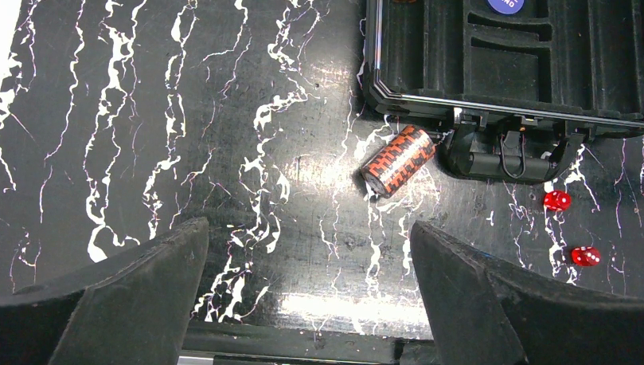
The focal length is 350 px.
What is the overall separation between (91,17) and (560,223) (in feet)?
1.783

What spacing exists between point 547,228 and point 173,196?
398 mm

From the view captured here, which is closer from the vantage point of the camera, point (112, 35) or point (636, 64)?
point (112, 35)

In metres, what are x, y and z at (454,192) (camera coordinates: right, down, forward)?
(0.143, 0.011, 0.372)

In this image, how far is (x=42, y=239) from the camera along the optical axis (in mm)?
306

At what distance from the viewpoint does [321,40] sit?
37.1 centimetres

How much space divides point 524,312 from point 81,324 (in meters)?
0.090

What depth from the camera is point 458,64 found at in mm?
367

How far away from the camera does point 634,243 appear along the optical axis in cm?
39.7

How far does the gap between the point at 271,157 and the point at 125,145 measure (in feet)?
0.466

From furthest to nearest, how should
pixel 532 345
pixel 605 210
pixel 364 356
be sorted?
pixel 605 210 → pixel 364 356 → pixel 532 345

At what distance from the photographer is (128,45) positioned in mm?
339

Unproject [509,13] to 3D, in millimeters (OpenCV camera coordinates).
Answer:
(214, -193, 397)

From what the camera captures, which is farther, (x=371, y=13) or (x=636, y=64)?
(x=636, y=64)

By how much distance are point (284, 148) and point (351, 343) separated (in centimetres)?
20.6

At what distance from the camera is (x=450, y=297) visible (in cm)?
10.8

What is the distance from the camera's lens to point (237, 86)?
351 millimetres

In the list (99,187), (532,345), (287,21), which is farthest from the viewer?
(287,21)

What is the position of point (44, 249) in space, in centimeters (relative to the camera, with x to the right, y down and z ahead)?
(-25.6, 6.1, 30.5)

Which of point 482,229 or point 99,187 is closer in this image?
point 99,187

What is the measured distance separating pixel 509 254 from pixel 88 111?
45.6cm

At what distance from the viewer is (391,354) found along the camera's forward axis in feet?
1.142

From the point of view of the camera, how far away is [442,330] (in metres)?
0.115
